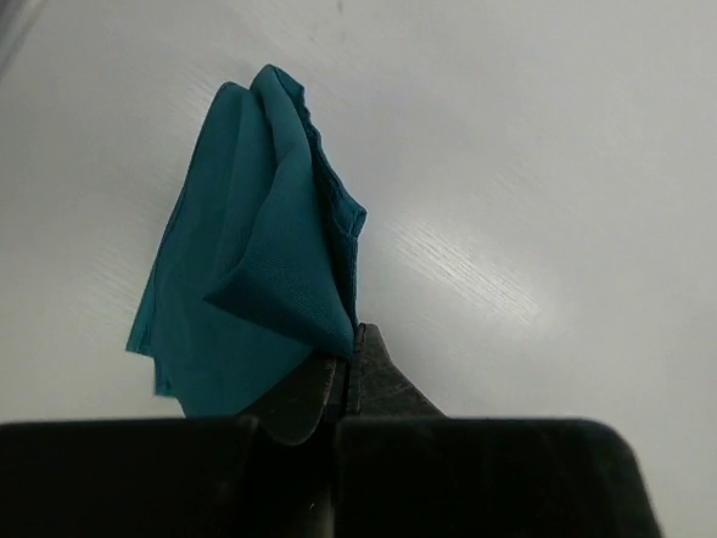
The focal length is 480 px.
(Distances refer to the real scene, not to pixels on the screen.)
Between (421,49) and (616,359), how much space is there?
0.324 meters

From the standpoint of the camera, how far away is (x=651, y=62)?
1.261 feet

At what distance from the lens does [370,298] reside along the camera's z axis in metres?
0.377

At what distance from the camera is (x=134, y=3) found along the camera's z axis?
1.007ft

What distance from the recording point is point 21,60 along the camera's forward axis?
0.992ft

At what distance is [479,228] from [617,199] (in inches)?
5.14

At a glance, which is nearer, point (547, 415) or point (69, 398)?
point (69, 398)

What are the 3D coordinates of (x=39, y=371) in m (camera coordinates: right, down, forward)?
(-0.224, 0.072, 0.336)

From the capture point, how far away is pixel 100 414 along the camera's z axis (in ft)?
1.151

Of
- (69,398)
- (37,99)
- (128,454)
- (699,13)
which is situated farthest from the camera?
(699,13)

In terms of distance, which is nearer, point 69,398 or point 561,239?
point 69,398

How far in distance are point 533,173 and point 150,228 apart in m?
0.295

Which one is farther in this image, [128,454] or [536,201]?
[536,201]

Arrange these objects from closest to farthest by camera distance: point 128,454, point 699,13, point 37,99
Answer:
1. point 128,454
2. point 37,99
3. point 699,13

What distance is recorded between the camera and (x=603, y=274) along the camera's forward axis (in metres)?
0.414

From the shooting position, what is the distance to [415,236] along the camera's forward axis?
37.5cm

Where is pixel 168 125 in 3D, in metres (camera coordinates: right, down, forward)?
(-0.127, -0.096, 0.324)

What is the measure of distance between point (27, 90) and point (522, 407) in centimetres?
44.4

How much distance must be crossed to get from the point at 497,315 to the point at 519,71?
0.643 ft

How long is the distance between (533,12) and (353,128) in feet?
0.540

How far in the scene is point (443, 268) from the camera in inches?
15.13

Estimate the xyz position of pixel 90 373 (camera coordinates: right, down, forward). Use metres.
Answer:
(-0.192, 0.075, 0.344)

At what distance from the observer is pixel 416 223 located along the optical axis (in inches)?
14.69
